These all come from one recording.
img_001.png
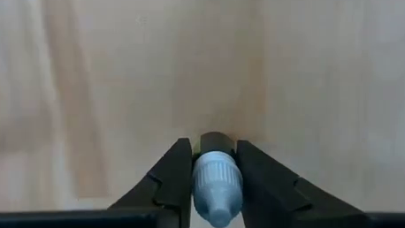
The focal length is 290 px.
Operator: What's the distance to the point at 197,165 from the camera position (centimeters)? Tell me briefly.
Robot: I'd say 9.3 centimetres.
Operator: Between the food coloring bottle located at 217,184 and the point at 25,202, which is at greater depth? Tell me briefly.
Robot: The point at 25,202.
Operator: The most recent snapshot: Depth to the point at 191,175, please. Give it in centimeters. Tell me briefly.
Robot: Roughly 8.9 centimetres from the viewpoint.
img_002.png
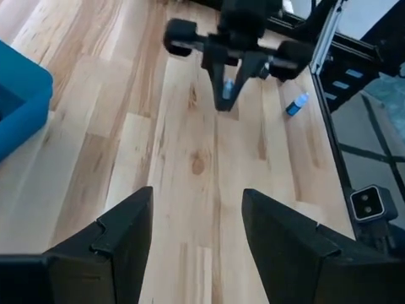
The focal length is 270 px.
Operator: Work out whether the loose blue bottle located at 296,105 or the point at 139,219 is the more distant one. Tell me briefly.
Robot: That's the loose blue bottle located at 296,105.
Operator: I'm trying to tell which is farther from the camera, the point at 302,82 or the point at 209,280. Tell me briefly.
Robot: That's the point at 302,82.
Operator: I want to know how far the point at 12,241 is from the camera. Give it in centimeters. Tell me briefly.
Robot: Depth: 25.1 centimetres.
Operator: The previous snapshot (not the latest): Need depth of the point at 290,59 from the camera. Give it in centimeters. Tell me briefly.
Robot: Somewhere near 12.7 centimetres.
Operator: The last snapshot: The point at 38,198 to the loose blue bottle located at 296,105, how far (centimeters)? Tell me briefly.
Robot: About 44.2 centimetres, straight-line.
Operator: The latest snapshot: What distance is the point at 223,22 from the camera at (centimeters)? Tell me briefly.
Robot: The point at 223,22 sits about 36.4 centimetres away.
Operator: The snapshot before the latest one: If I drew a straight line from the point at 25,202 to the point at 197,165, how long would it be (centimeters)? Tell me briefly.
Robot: Straight line: 10.3 centimetres.
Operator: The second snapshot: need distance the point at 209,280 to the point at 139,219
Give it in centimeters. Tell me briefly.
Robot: The distance is about 26.8 centimetres.
